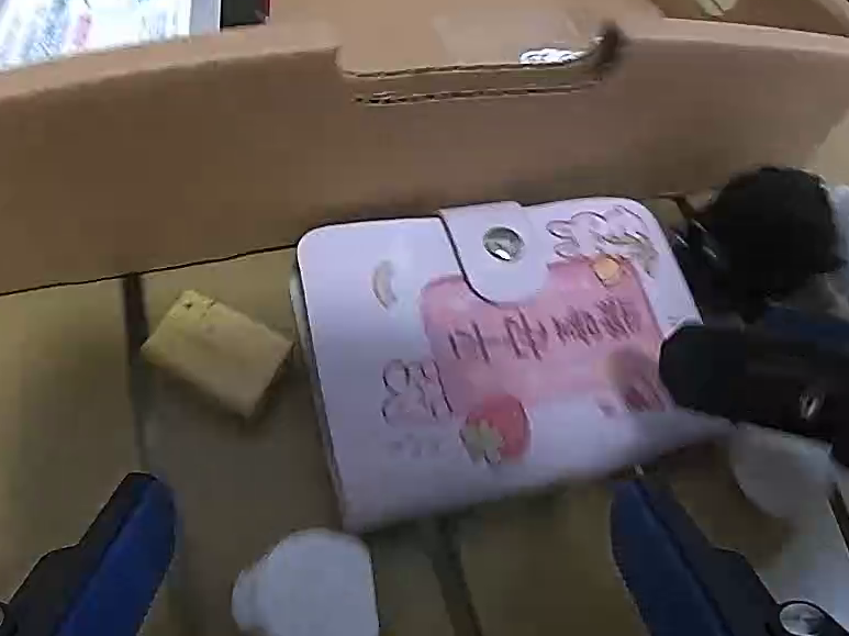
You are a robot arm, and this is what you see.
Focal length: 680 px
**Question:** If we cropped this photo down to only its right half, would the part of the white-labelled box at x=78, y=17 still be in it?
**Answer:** No.

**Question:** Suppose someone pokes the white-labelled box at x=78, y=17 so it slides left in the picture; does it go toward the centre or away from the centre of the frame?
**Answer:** Away from the centre.

